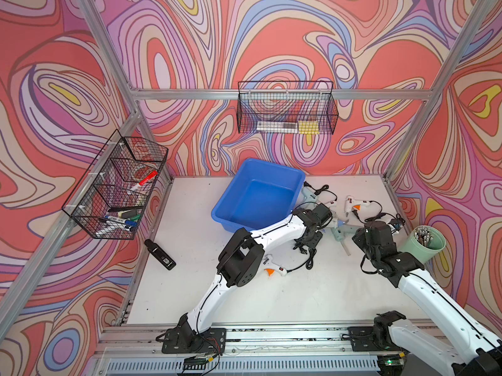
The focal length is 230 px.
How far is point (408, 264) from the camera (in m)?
0.557
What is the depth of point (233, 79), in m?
0.896
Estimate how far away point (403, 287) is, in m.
0.542
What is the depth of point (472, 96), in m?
0.749
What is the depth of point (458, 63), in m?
0.813
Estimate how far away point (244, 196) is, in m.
1.132
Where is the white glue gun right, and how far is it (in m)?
(367, 209), 1.090 m
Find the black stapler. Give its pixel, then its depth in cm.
(169, 264), 89.1 cm
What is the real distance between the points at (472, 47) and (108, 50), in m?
1.217
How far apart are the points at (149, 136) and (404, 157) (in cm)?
121.4
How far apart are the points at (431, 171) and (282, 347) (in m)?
0.879
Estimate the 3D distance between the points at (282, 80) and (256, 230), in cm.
63.4
